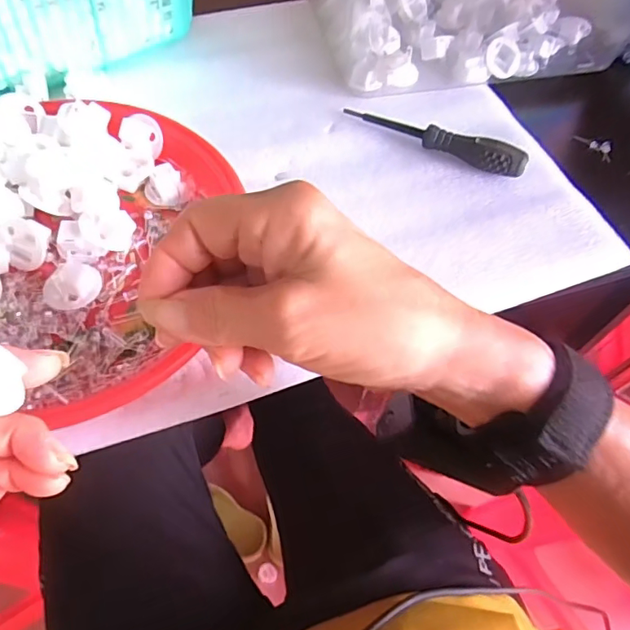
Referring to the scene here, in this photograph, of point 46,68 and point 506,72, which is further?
point 506,72

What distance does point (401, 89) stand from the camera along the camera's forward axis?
1.453ft

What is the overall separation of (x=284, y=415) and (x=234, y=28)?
14.57 inches

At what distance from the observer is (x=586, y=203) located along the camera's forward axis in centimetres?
38.5

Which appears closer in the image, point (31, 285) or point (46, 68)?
point (31, 285)

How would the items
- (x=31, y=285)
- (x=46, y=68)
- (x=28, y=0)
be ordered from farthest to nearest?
(x=46, y=68) → (x=28, y=0) → (x=31, y=285)

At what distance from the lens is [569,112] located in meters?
0.507

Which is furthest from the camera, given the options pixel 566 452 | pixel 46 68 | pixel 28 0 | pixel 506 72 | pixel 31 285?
pixel 506 72

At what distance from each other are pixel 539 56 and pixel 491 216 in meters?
0.196

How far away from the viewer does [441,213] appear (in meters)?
0.373

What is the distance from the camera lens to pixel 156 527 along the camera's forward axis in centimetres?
42.2

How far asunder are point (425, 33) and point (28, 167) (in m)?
0.359

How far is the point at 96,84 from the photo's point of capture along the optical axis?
39.6 centimetres

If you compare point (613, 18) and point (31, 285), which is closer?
point (31, 285)

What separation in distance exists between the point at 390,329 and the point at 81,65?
1.214 feet

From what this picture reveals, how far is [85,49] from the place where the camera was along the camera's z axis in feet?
1.307

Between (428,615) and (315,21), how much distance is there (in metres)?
0.493

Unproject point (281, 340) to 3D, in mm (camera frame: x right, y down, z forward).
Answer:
(-12, 9, 177)

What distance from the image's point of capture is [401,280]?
0.602 feet

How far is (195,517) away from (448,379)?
0.338m

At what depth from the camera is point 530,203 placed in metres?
0.385

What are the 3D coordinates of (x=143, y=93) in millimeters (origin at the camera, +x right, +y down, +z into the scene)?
(-136, -176, 405)

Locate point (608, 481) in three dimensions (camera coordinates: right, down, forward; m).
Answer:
(0.110, 0.063, 0.193)
